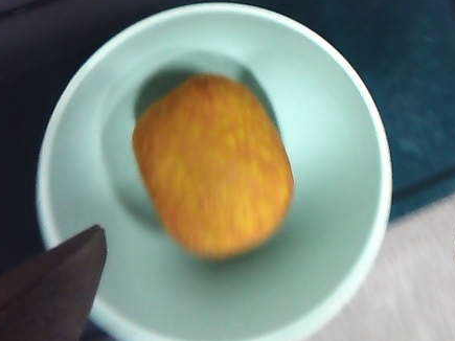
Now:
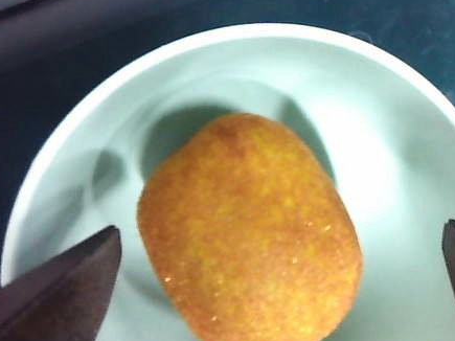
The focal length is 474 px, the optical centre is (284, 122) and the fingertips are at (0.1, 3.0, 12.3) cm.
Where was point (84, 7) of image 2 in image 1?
[93, 1]
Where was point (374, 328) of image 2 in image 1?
[299, 237]
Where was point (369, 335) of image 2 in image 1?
[295, 242]
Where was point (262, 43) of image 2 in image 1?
[225, 21]
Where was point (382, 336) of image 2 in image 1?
[304, 242]
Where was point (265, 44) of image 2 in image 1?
[229, 19]
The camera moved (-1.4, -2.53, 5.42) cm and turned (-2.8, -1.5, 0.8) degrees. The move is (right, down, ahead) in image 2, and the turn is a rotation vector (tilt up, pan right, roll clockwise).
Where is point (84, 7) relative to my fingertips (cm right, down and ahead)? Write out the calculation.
Same point in image 1: (93, 1)
Lens distortion: small
With the camera's turn undone = (93, 1) rotated by (2.8, 1.5, -0.8) degrees = (103, -20)
Parallax in y = -20 - 7 = -27 px
Pixels from centre = -20 - 122 = -142 px
Depth = (focal length * move down - pixels from centre * move ahead) / parallax = (474 * (-2.53) - (-142) * 5.42) / (-27) = (-1199.22 - (-769.64)) / (-27) = -429.58 / (-27) = 15.9 cm
Right of the camera = (x - centre x) * depth / focal length = (84 - 284) * 15.9 / 474 = -6.7 cm
Down from the camera = (y - centre y) * depth / focal length = (7 - 122) * 15.9 / 474 = -3.9 cm
Offset = (right, down, depth) - fingertips = (-6.7, -3.9, 15.9) - (0.1, 3.0, 12.3) = (-6.8, -6.9, 3.6) cm
Between the fingers? no
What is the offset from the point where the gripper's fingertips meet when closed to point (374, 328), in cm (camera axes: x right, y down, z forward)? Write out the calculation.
Same point in image 1: (299, 237)
Lens distortion: small
With the camera's turn undone = (299, 237) rotated by (2.8, 1.5, -0.8) degrees = (313, 213)
Parallax in y = 213 - 328 = -115 px
Pixels from centre = 213 - 122 = 91 px
Depth = (focal length * move down - pixels from centre * move ahead) / parallax = (474 * (-2.53) - 91 * 5.42) / (-115) = (-1199.22 - 493.22) / (-115) = -1692.44 / (-115) = 14.7 cm
Right of the camera = (x - centre x) * depth / focal length = (374 - 284) * 14.7 / 474 = 2.8 cm
Down from the camera = (y - centre y) * depth / focal length = (328 - 122) * 14.7 / 474 = 6.4 cm
Offset = (right, down, depth) - fingertips = (2.8, 6.4, 14.7) - (0.1, 3.0, 12.3) = (2.7, 3.4, 2.4) cm
Between the fingers? no
